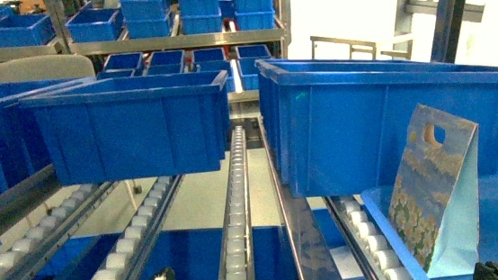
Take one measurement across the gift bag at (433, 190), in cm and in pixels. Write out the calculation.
True size ≈ 16.9 cm
Opposite edges: (433, 109), (433, 276)
Size in pixels = 276 - 109 = 167 px
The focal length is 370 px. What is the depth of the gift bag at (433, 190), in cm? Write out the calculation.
Depth = focal length · true size / size in pixels = 370 · 16.9 / 167 = 37.4 cm
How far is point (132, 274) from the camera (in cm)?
45.0
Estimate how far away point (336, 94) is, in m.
0.463
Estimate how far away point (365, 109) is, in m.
0.478
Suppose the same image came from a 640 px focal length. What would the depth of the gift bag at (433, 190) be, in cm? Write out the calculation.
Depth = focal length · true size / size in pixels = 640 · 16.9 / 167 = 64.8 cm
